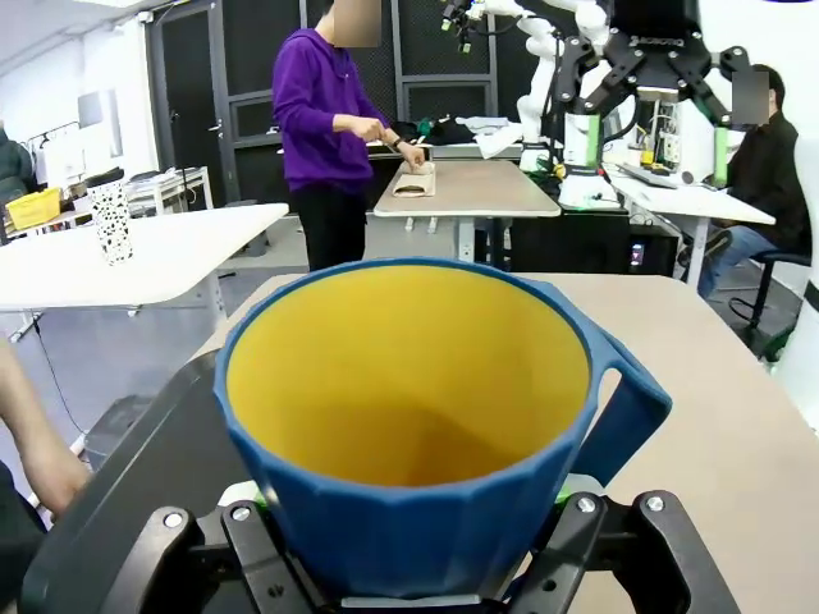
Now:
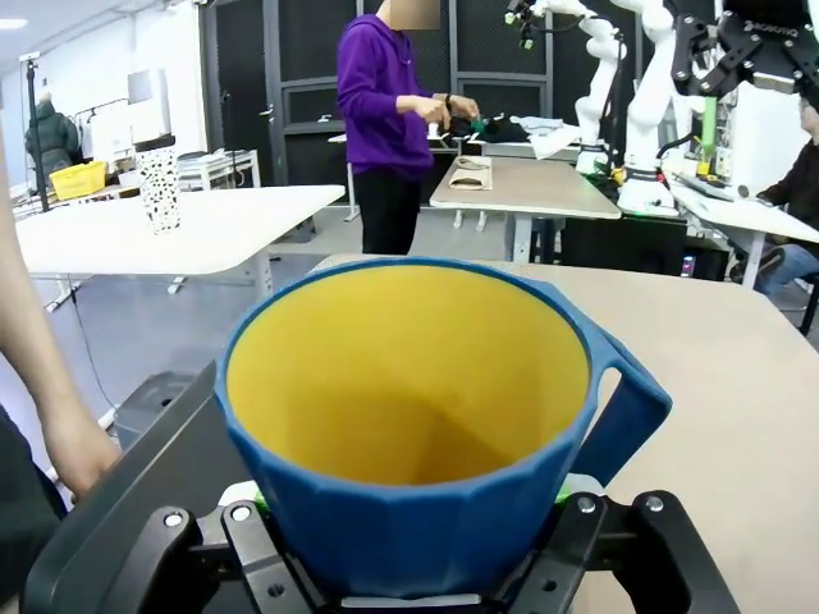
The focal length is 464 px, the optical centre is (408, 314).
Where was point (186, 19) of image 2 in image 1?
[133, 39]
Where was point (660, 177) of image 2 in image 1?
[600, 171]
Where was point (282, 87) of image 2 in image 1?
[229, 101]
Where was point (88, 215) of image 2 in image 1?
[45, 248]
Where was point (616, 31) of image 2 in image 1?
[553, 29]
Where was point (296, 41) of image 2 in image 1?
[241, 55]
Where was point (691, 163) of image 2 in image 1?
[635, 153]
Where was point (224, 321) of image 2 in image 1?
[185, 340]
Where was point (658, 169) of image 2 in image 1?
[598, 163]
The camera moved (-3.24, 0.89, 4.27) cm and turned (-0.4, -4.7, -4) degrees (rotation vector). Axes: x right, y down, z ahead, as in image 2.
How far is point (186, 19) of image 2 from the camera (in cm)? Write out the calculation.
Match in image 1: (133, 39)
Lens distortion: too large to triangulate
Depth ≈ 401.7 cm
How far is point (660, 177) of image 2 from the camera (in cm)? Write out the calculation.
Match in image 1: (600, 171)
Lens distortion: too large to triangulate
Depth ≈ 134.2 cm
